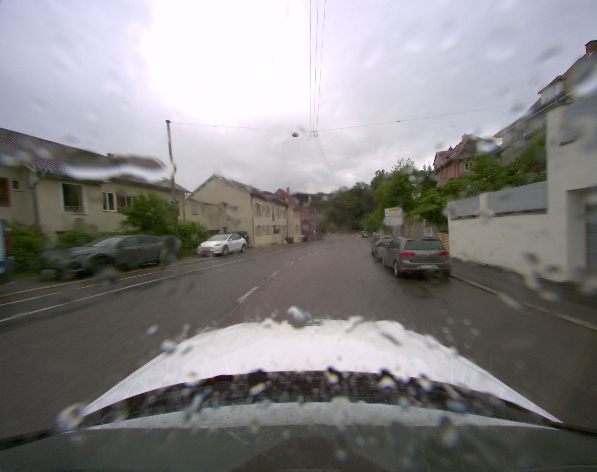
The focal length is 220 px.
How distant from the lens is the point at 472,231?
32.7 feet

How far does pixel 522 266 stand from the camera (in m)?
7.37

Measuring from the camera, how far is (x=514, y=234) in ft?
24.9

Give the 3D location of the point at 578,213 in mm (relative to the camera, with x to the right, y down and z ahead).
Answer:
(7309, -553, 5925)

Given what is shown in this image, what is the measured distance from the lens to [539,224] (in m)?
6.68

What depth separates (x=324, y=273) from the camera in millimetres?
8562

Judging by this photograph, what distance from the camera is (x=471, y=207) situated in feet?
33.3

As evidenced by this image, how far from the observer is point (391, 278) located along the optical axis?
24.9ft

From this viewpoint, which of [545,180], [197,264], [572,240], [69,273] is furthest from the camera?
[197,264]

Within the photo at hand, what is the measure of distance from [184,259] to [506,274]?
14964mm

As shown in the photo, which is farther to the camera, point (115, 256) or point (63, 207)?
point (63, 207)

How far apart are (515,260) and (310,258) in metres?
9.12

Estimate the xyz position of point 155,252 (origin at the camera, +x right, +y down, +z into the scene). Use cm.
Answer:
(-664, 79, 1005)

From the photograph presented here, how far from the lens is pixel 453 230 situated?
11768mm

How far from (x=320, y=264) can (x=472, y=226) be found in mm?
6976

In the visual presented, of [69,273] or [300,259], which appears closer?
[69,273]

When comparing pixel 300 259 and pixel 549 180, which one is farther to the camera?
pixel 300 259

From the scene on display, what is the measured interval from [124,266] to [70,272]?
1.67m

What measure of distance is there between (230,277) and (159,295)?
244 cm

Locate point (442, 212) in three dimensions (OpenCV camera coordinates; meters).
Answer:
(10.35, -1.59, 16.51)

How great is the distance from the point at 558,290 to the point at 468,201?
243 inches

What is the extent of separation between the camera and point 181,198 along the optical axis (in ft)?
74.4

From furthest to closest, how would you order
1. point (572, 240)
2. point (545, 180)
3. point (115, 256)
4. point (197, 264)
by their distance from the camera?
1. point (197, 264)
2. point (115, 256)
3. point (545, 180)
4. point (572, 240)
